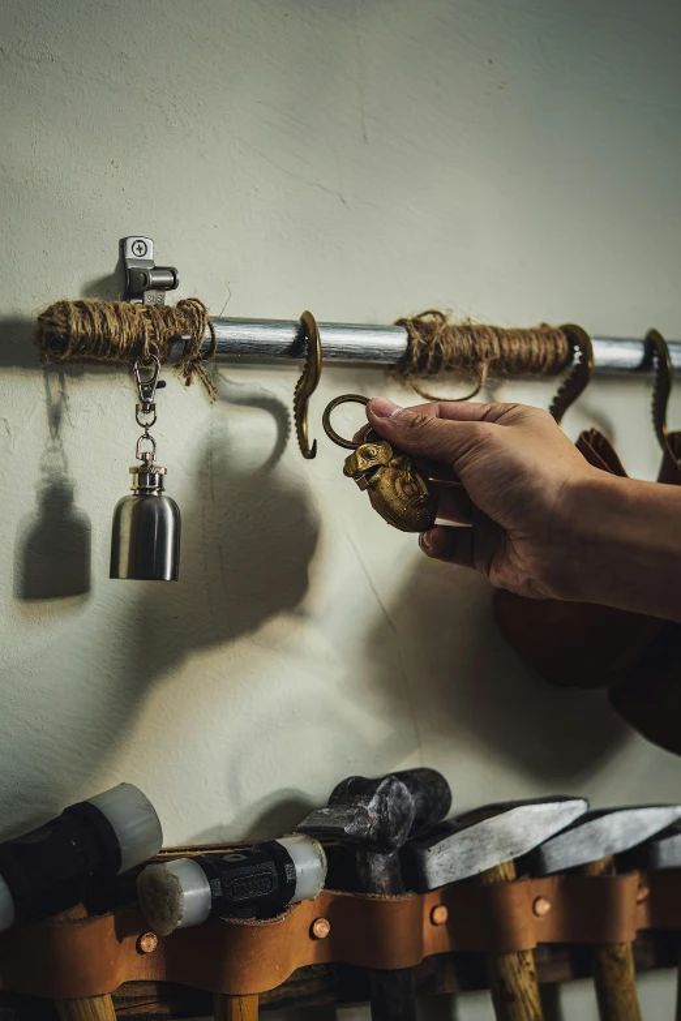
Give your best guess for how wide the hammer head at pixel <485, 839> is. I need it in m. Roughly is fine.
0.03 metres
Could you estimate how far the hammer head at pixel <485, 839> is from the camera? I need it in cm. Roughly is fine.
78 centimetres
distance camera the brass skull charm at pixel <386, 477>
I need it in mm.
748 millimetres
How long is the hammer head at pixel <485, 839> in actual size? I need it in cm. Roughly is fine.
10 centimetres
